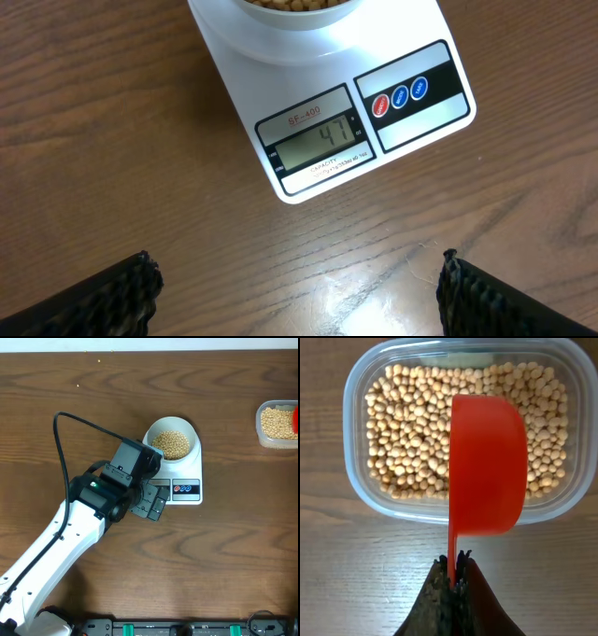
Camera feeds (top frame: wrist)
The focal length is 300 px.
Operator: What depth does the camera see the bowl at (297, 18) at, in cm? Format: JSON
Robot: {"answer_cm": 14.4}
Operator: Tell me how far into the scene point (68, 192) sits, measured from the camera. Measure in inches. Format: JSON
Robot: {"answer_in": 8.7}
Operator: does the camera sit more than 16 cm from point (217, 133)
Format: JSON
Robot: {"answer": true}
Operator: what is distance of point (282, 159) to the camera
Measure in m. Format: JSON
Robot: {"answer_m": 0.205}
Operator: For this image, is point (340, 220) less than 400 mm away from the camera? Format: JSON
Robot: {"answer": true}
